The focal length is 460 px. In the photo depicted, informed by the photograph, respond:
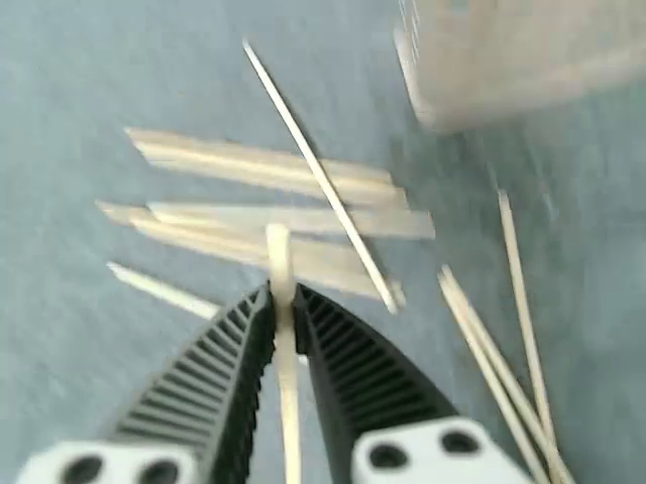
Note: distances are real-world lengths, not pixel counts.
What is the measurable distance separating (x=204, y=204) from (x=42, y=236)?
4.81 inches

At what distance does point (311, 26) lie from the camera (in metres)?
0.288

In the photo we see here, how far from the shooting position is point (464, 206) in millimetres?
272

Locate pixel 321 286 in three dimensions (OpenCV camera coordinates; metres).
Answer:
(0.004, 0.030, 0.281)

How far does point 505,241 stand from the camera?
0.269 meters

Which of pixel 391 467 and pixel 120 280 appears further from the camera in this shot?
pixel 120 280

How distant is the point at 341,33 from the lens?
28.5cm

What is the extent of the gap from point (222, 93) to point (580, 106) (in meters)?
0.222

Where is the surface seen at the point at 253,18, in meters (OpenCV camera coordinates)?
(-0.039, -0.142, 0.298)

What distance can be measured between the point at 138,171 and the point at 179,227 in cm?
5.2

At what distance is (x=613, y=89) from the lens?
264 mm

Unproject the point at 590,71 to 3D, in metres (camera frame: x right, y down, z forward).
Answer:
(0.160, -0.097, 0.266)

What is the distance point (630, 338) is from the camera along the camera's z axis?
0.846 ft

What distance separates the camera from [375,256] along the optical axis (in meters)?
0.280

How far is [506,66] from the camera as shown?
273 millimetres

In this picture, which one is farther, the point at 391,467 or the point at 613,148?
the point at 613,148

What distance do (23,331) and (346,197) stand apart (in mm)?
253

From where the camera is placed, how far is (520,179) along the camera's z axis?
268 millimetres

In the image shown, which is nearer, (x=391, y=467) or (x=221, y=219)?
(x=391, y=467)

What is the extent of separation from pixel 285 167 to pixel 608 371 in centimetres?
22.6
